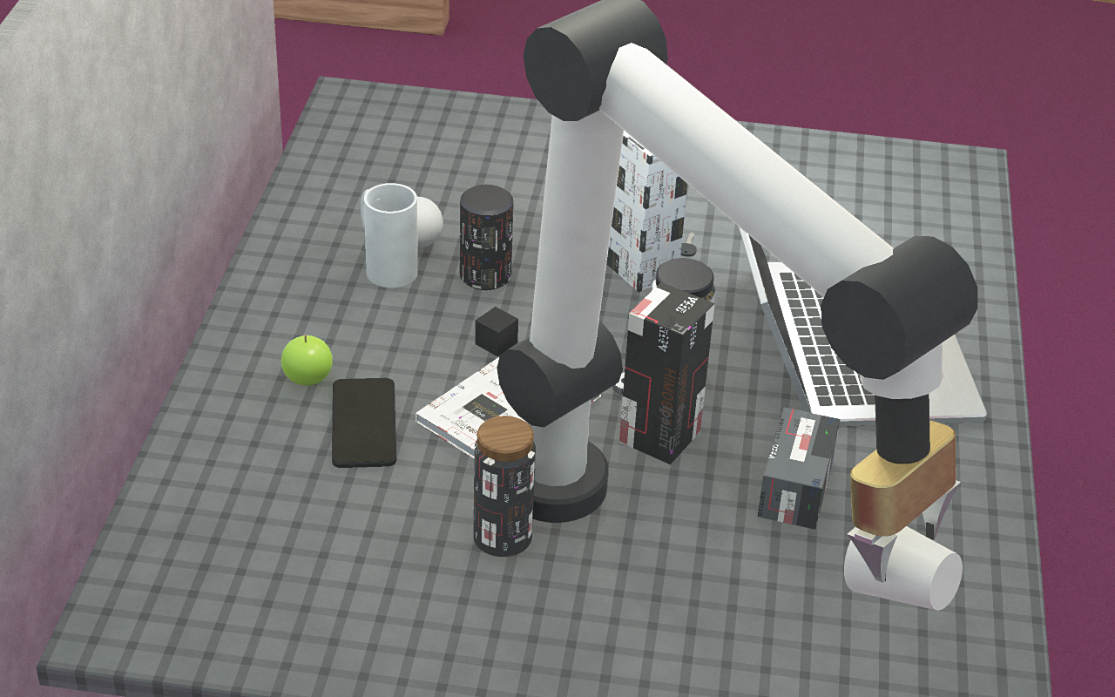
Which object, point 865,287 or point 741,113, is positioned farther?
point 741,113

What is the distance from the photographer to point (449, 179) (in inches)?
101.19

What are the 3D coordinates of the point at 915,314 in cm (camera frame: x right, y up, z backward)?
(29.3, 2.8, -153.2)

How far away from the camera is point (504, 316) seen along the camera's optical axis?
2.276 meters

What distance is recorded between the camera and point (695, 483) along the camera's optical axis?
2.110 m

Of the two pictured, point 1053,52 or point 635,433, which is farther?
point 1053,52

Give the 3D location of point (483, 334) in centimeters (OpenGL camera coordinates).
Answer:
(-8.9, 1.6, -227.1)

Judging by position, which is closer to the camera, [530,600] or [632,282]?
[530,600]

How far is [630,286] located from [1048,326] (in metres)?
1.320

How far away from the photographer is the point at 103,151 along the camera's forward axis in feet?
6.812

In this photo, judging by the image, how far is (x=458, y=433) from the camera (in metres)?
2.140

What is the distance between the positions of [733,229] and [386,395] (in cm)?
57.3

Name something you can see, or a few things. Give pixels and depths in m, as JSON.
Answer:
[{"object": "jar", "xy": [503, 486], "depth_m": 1.936}, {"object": "cube", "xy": [496, 331], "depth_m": 2.252}]

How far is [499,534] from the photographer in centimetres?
198.0

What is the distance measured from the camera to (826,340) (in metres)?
2.302

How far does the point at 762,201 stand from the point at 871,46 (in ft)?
8.943

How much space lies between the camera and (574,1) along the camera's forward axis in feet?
14.239

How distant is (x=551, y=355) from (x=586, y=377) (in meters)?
0.048
